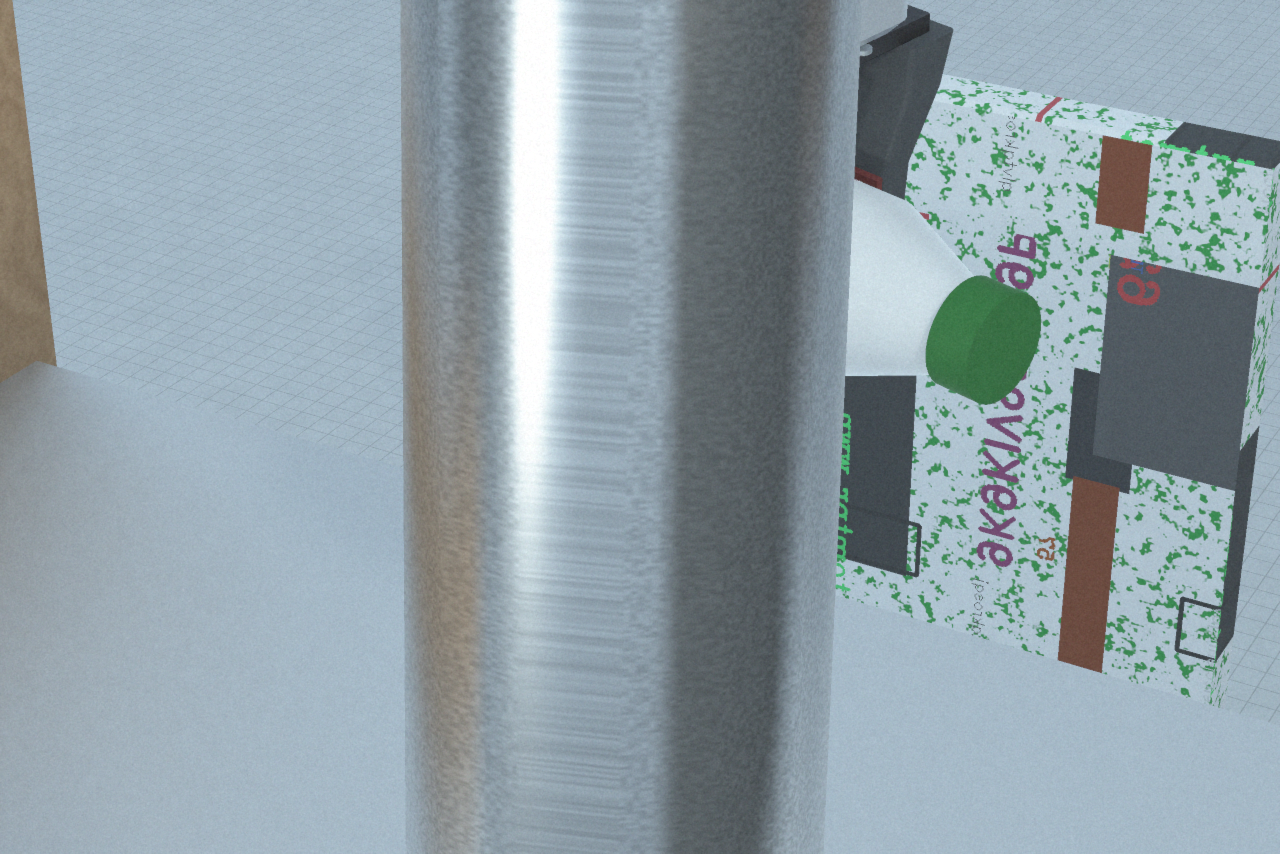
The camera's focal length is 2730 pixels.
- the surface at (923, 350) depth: 685 millimetres
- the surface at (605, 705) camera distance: 345 millimetres
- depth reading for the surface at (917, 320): 683 millimetres
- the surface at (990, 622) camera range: 2098 millimetres
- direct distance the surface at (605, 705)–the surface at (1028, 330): 363 millimetres
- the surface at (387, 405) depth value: 3011 millimetres
